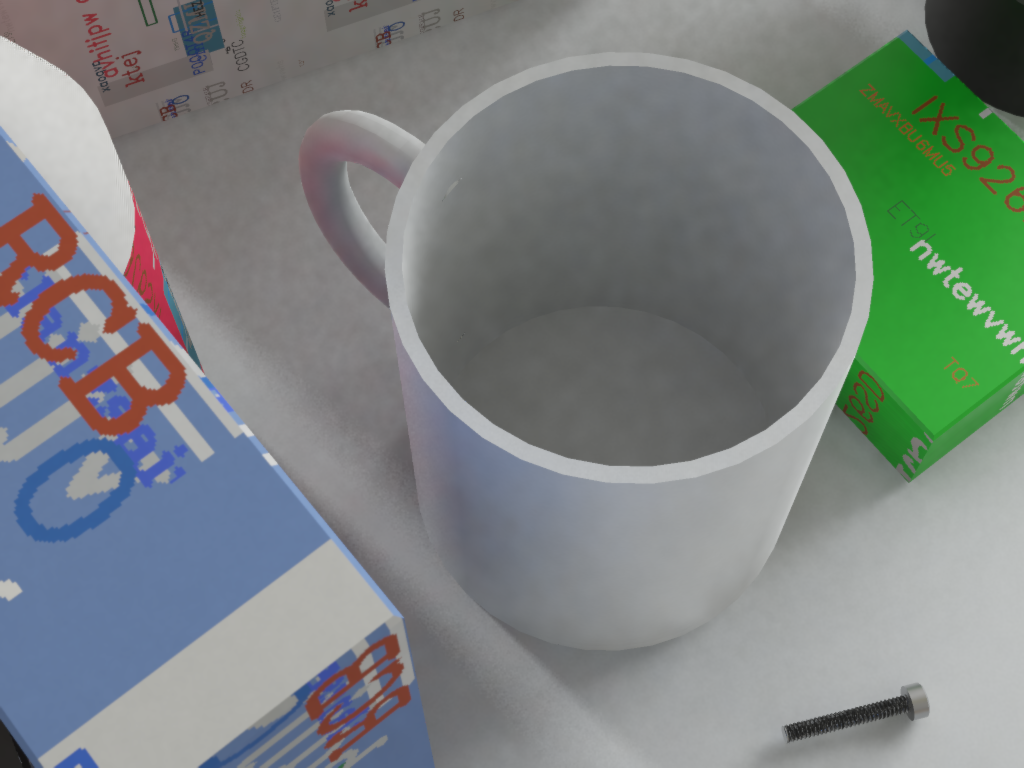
Q: checking depth order, the surface at (359, 731) or the mug near (606, 331) nearer the camera?
A: surface at (359, 731)
Q: checking depth order, the surface at (598, 109) or the surface at (952, 118) nearer the camera?
A: surface at (598, 109)
Q: How far is the mug near (606, 331) located from the bolt near (863, 714)? (in inches) Leave out the unit.
A: 4.1
